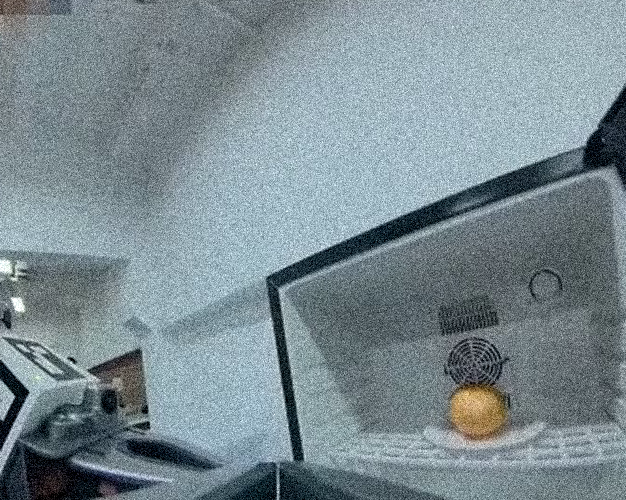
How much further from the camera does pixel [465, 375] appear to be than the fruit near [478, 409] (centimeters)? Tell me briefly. The gap is 11.1cm.
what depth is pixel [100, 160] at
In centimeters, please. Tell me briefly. Estimated at 227.3cm.
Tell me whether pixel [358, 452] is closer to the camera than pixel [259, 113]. Yes.
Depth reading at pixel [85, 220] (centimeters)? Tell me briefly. The camera is 196.5cm from pixel [85, 220].
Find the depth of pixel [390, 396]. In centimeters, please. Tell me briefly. Maybe 44.2cm.
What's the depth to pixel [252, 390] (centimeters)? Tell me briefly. The depth is 135.8cm.
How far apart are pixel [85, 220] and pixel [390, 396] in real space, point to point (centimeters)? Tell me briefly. Close to 257.4cm.
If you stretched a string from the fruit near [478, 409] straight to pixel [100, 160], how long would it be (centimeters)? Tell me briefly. Best guess: 311.9cm.
